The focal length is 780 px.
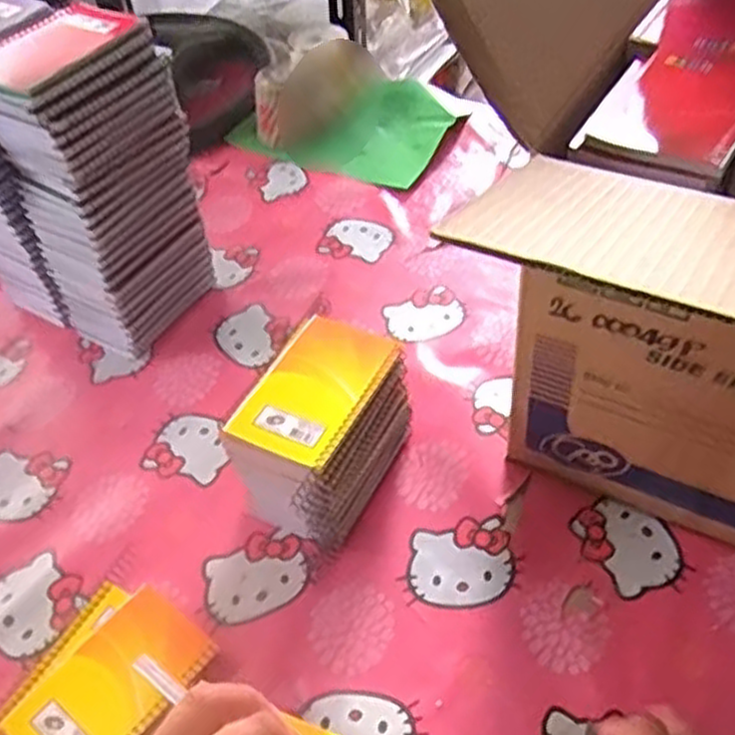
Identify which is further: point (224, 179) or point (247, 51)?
point (247, 51)

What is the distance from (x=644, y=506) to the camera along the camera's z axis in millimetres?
626

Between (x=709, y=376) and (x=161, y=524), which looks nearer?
(x=709, y=376)

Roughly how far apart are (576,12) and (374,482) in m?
0.382

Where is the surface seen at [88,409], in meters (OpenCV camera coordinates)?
(-0.267, 0.040, 0.748)

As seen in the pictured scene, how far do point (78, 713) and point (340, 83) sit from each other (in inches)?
31.54

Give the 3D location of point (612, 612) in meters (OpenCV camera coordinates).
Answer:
(0.177, 0.178, 0.566)

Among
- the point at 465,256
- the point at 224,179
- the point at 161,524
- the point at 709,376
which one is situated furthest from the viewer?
the point at 224,179

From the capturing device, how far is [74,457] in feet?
2.320

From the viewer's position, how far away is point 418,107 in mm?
1018

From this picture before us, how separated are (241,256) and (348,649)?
1.541ft

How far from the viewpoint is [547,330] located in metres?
0.539

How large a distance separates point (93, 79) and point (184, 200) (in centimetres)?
15.8

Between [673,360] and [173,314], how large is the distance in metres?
0.503

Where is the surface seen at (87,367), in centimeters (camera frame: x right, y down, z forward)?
(-28.0, 0.0, 78.1)

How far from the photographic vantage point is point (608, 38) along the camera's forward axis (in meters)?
0.532

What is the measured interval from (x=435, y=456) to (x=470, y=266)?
0.847 ft

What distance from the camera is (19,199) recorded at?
28.06 inches

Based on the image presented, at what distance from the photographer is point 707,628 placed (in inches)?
21.78

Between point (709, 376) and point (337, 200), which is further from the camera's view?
point (337, 200)

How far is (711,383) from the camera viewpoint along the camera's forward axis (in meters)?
0.495

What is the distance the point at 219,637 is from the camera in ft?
1.900

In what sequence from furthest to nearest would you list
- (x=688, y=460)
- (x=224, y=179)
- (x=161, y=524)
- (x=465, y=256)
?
(x=224, y=179) > (x=465, y=256) > (x=161, y=524) > (x=688, y=460)
